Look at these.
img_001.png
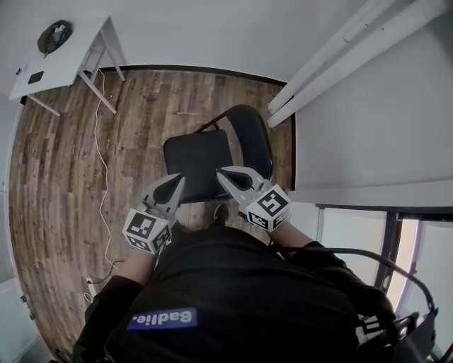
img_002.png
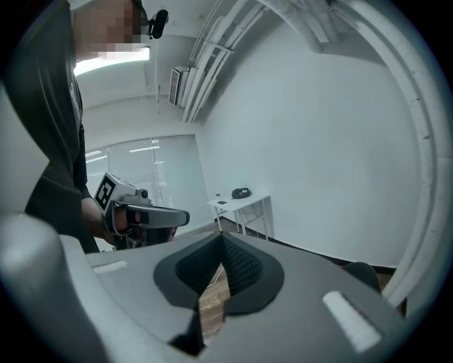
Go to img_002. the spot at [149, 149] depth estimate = 2.20 m
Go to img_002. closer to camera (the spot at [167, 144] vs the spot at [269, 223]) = the spot at [269, 223]
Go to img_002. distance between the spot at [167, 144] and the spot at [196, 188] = 1.34 m
